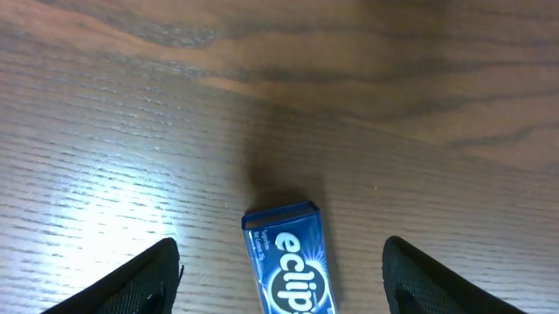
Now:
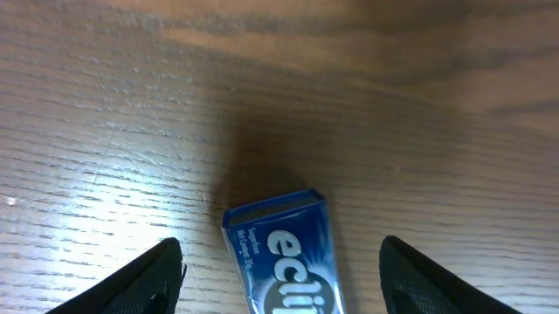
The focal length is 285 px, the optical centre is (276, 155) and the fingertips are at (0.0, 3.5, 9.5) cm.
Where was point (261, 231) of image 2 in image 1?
[271, 232]
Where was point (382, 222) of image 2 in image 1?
[363, 228]
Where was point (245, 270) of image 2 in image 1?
[258, 262]
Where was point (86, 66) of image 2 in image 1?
[141, 104]
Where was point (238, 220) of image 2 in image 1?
[253, 224]
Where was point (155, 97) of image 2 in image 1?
[191, 128]
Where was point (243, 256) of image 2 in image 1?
[257, 251]
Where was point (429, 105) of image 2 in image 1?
[401, 137]
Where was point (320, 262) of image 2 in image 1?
[314, 257]
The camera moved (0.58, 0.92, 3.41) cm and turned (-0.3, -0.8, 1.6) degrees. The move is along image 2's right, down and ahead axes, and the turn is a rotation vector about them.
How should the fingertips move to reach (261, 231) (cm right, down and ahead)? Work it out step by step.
Match in image 1: (271, 232)
Lens distortion: small
Without the rotation = (271, 232) rotated by (0.3, 0.8, -1.6) degrees = (277, 230)
Shift in x = 277 − 261 = 16 px
Pixels from centre = 277 − 276 = 1 px
Depth = (focal length × move right − pixels from centre × move ahead) ÷ shift = (285 × 0.58 − 1 × 3.41) ÷ 16 = (165.3 − 3.41) ÷ 16 = 161.89 ÷ 16 = 10.1 cm
Right of the camera = (x − centre x) × depth ÷ focal length = (261 − 276) × 10.1 ÷ 285 = -0.5 cm
Down from the camera = (y − centre y) × depth ÷ focal length = (231 − 155) × 10.1 ÷ 285 = 2.7 cm
Offset = (right, down, depth) − fingertips = (-0.5, 2.7, 10.1) − (0.0, 3.5, 9.5) = (-0.5, -0.8, 0.6) cm
Between the fingers? maybe
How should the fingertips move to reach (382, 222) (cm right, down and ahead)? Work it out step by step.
Match in image 1: (363, 228)
Lens distortion: small
Without the rotation = (363, 228) rotated by (0.3, 0.8, -1.6) degrees = (369, 224)
Shift in x = 369 − 382 = -13 px
Pixels from centre = 369 − 276 = 93 px
Depth = (focal length × move right − pixels from centre × move ahead) ÷ shift = (285 × 0.58 − 93 × 3.41) ÷ (-13) = (165.3 − 317.13) ÷ (-13) = -151.83 ÷ (-13) = 11.7 cm
Right of the camera = (x − centre x) × depth ÷ focal length = (382 − 276) × 11.7 ÷ 285 = 4.4 cm
Down from the camera = (y − centre y) × depth ÷ focal length = (222 − 155) × 11.7 ÷ 285 = 2.8 cm
Offset = (right, down, depth) − fingertips = (4.4, 2.8, 11.7) − (0.0, 3.5, 9.5) = (4.4, -0.7, 2.2) cm
Between the fingers? no
